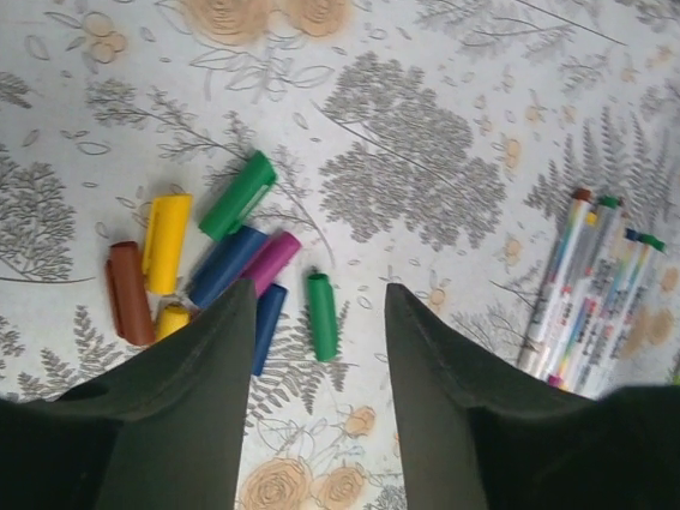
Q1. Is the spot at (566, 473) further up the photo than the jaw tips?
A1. no

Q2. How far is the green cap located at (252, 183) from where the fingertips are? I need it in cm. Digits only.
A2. 8.3

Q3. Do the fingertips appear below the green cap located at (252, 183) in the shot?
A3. yes

